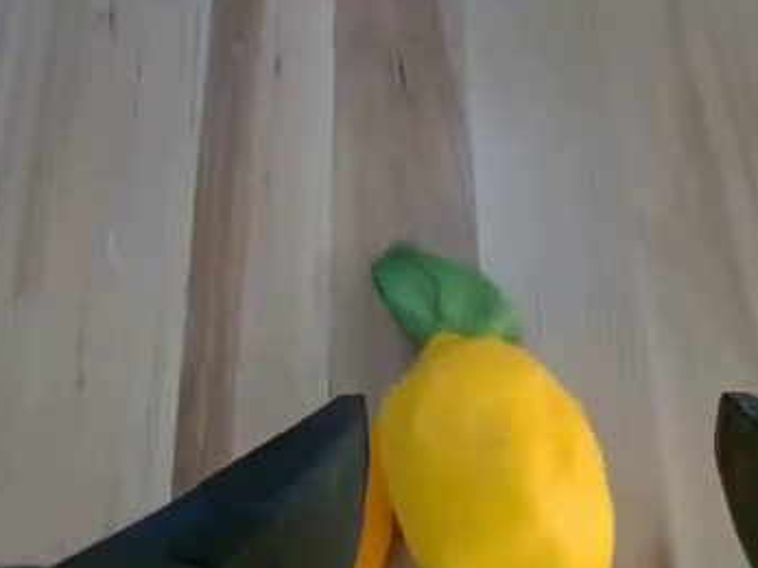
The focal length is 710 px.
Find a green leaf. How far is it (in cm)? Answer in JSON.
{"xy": [442, 300], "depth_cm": 18.2}
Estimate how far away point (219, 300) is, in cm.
20.9
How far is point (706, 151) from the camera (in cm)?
20.9
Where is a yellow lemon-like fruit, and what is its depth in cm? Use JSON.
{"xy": [494, 481], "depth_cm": 14.1}
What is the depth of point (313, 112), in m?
0.228
